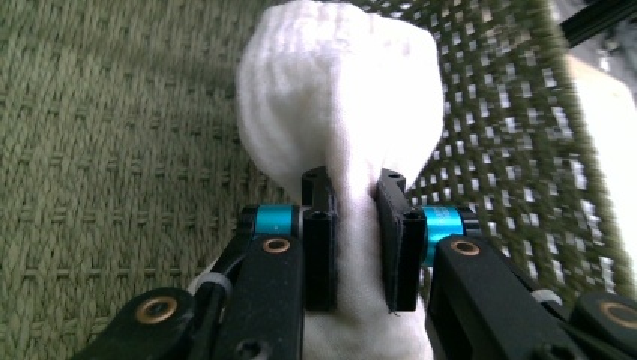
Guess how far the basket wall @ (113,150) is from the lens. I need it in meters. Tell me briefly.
The camera sees the basket wall @ (113,150) at a depth of 0.153 m.
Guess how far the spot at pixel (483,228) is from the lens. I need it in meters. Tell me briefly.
The camera sees the spot at pixel (483,228) at a depth of 0.168 m.
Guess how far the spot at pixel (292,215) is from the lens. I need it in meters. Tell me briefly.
The camera sees the spot at pixel (292,215) at a depth of 0.082 m.
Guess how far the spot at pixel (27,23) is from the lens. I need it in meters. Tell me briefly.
The camera sees the spot at pixel (27,23) at a depth of 0.151 m.
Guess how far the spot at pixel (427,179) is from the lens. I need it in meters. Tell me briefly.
The camera sees the spot at pixel (427,179) at a depth of 0.207 m.
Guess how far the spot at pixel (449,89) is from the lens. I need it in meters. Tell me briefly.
The camera sees the spot at pixel (449,89) at a depth of 0.200 m.
